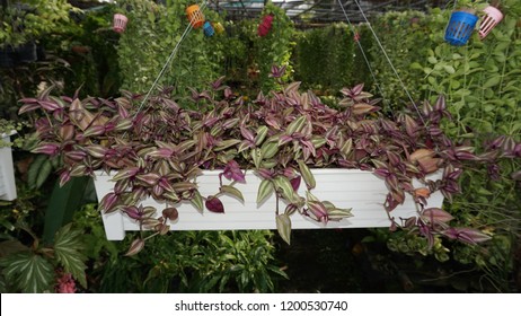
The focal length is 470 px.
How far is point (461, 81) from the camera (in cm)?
102.2
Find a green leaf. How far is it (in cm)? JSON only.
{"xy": [71, 253], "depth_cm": 106.3}
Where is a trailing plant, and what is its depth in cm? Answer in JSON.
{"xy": [261, 148], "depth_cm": 86.5}
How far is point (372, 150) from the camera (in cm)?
88.0
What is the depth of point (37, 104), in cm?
87.7
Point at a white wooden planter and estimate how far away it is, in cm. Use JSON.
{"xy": [264, 213], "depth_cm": 87.9}
